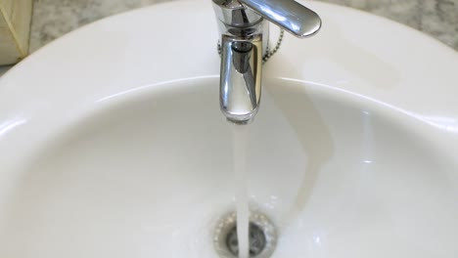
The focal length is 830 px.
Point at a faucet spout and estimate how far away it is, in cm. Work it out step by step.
Pixel: (241, 77)
Opposite edges: (239, 122), (242, 39)
Span in the image = √((242 − 239)² + (122 − 39)²) = 83 px
Real span ≈ 7.3 cm
Depth = focal length × real span / span in the image = 830 × 7.3 / 83 = 73.0 cm
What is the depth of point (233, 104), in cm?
71.6
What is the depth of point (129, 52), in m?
0.841
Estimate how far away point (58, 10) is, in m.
0.935
